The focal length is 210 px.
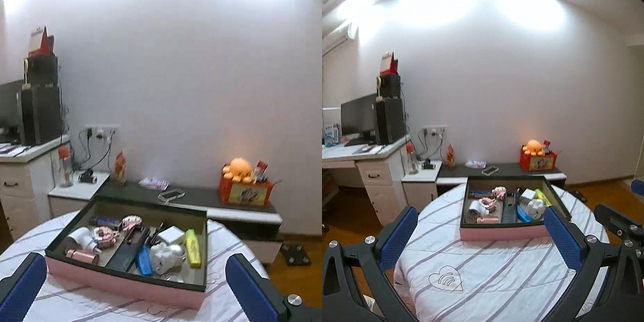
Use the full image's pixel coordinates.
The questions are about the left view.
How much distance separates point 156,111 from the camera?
54.85 inches

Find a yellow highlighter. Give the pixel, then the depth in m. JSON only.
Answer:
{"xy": [193, 247], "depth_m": 0.414}

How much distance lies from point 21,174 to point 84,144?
1.835 ft

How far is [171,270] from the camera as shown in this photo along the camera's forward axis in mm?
361

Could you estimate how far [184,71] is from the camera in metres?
1.302

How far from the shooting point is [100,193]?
1.322 meters

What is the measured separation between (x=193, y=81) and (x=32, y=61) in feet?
3.348

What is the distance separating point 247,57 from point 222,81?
268 millimetres

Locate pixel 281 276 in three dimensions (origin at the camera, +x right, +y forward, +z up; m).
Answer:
(0.877, 1.173, -0.753)

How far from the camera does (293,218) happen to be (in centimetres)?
152.5

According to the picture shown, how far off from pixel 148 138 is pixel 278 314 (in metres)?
1.415

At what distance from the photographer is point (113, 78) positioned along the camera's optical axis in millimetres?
1348

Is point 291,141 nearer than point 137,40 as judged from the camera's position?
No

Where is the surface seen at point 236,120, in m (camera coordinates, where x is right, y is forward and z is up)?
(0.505, 1.365, 0.281)

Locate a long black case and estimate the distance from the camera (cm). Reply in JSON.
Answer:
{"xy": [129, 252], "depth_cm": 37.2}

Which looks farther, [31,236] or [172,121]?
[172,121]

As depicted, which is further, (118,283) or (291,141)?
(291,141)

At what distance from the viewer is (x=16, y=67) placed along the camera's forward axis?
4.411ft

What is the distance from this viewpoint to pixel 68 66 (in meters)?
1.334
